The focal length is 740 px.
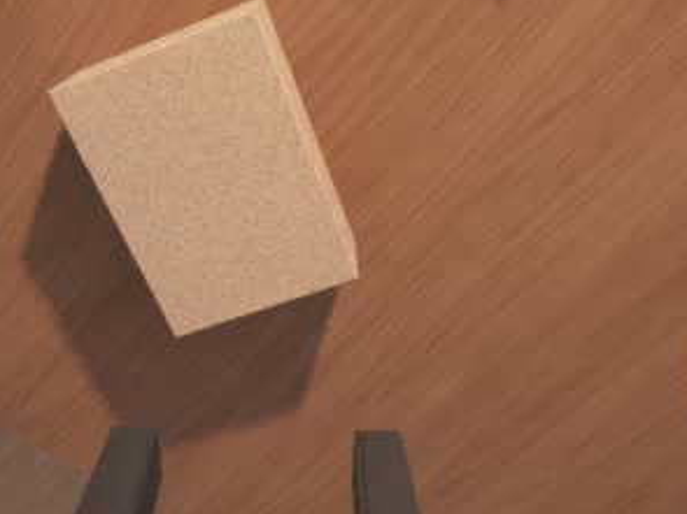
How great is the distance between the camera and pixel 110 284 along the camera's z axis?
1.319 ft

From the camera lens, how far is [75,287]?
1.319 feet

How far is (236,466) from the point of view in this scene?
458 millimetres

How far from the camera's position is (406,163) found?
38.0 cm

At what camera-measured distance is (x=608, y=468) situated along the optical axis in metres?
0.466

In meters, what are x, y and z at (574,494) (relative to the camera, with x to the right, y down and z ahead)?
(0.144, 0.150, 0.474)

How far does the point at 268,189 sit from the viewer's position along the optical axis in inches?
13.08

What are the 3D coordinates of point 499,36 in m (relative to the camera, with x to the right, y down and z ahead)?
(0.072, -0.103, 0.356)

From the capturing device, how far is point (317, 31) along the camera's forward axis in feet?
1.152

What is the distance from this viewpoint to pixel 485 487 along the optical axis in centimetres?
47.0

